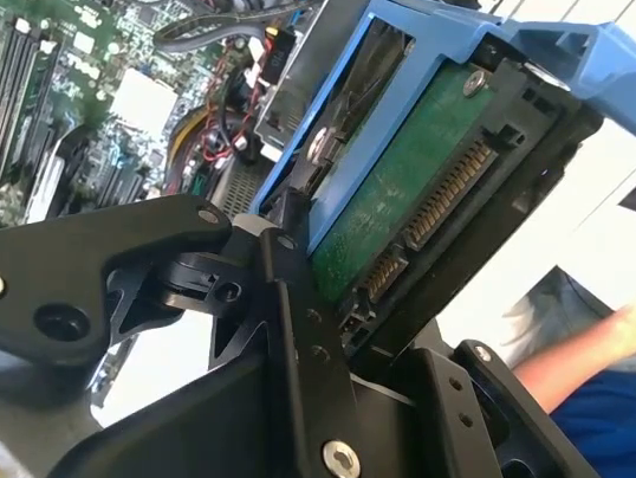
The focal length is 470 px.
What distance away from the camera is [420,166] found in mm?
103

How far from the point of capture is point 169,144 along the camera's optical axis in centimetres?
35.3

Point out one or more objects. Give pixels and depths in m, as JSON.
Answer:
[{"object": "motherboard", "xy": [41, 75], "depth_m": 0.378}, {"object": "disk", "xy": [407, 181], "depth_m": 0.106}]

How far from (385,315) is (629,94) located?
0.06 meters

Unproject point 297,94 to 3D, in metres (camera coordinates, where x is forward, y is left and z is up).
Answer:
(0.270, 0.012, 0.083)

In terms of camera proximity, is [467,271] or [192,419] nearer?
[192,419]

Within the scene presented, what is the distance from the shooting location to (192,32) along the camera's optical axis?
228 mm

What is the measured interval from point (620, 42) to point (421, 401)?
0.237 ft

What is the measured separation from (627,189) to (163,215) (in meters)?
0.51

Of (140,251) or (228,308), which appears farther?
(228,308)

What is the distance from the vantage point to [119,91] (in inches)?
15.39

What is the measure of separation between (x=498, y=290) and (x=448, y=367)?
18.43 inches

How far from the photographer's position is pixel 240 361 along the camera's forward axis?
82 mm

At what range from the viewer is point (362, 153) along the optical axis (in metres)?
0.13

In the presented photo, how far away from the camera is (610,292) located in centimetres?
64.8

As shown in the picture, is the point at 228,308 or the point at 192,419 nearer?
the point at 192,419

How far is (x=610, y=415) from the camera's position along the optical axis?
772 millimetres

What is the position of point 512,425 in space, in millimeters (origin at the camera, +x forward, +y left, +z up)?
(104, -43, -42)
